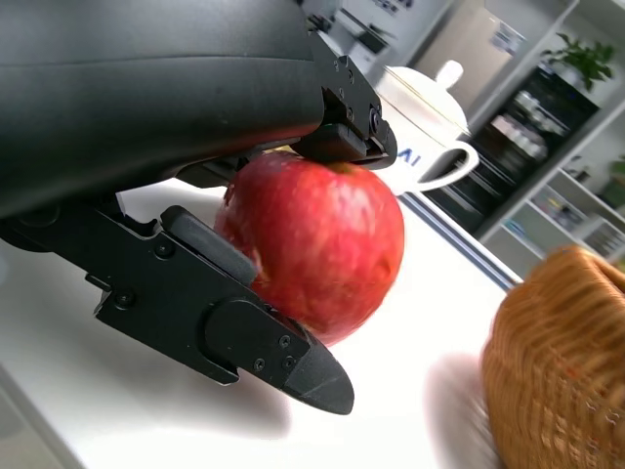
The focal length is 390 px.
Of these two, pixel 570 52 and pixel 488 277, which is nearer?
pixel 488 277

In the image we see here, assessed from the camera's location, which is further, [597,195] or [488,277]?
[597,195]

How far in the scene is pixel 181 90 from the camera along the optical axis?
59mm

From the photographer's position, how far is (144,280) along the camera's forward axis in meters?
0.083

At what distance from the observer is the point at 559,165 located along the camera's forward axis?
9.580 ft

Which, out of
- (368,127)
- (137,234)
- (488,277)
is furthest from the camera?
(488,277)

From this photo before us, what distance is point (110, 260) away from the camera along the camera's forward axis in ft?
0.259

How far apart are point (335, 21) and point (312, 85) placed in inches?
127.42

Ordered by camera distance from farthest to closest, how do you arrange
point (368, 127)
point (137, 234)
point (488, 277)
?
point (488, 277)
point (368, 127)
point (137, 234)

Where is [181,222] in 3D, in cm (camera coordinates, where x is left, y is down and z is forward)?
(3.2, -0.3, 9.0)

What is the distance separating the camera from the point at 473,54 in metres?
2.955

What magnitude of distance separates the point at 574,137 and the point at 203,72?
3501 millimetres

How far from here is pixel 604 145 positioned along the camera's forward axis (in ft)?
9.399

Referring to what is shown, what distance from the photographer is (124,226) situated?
0.265ft

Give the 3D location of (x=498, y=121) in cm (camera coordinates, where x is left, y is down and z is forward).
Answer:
(-148.2, -92.9, 315.8)

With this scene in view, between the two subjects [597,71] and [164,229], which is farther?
[597,71]

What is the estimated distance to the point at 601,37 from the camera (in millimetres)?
2722

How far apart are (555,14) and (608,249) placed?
1.773 m

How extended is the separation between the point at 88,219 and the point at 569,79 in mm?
3553

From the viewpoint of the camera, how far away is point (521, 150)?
310.9cm

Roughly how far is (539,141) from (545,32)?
77.8 cm

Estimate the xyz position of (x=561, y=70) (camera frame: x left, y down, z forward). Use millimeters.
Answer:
(-1812, -1223, 2856)

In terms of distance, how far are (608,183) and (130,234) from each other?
3.604 m
